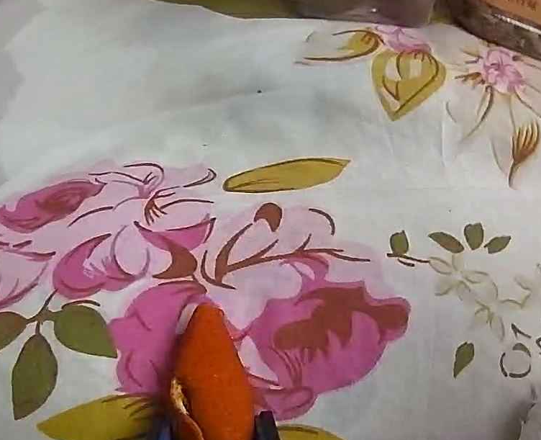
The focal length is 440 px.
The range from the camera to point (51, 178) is 16 centimeters.
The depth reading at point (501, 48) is 22 centimeters.
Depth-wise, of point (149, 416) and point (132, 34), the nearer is point (149, 416).
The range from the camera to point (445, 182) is 17 centimeters.
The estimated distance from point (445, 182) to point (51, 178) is 16 centimeters.
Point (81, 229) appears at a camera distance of 15 centimeters.
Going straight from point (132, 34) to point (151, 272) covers 13 centimeters.
